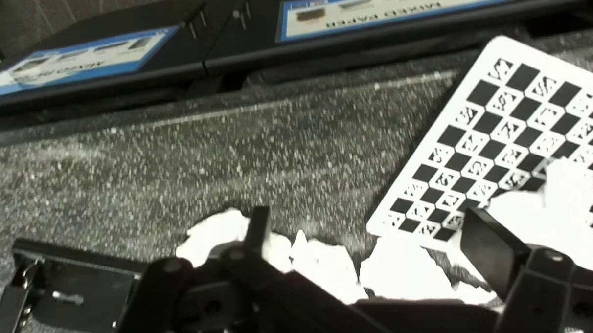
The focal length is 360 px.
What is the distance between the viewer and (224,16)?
63.4cm

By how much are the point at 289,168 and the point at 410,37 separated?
0.24 m

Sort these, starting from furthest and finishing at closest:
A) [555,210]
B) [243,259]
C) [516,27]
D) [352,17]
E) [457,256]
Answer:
[352,17] → [516,27] → [457,256] → [555,210] → [243,259]

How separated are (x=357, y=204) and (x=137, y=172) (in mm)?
206

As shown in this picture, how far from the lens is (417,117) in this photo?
292 mm

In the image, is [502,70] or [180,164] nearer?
[502,70]

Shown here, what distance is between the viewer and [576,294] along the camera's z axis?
0.11 metres

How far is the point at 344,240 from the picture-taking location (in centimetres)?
38.0

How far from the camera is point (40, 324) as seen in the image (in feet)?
1.54

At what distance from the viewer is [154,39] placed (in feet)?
1.92

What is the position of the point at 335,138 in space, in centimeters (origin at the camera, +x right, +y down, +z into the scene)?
(3.3, -2.4, 30.4)

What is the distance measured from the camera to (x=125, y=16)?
32.65 inches

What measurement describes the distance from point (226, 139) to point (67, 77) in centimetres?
33.5

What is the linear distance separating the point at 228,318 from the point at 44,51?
2.500ft

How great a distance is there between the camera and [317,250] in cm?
36.8

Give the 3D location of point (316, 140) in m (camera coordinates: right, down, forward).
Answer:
(0.017, -0.022, 0.305)

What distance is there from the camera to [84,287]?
0.40 m

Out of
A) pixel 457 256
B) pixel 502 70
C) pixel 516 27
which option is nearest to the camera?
pixel 502 70

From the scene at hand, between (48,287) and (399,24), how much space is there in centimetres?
50.1

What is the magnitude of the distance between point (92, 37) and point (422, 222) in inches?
27.29

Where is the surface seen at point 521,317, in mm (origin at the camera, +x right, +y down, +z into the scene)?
(51, 34, 80)

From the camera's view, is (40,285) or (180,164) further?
(40,285)

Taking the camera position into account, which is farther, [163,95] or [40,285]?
[163,95]
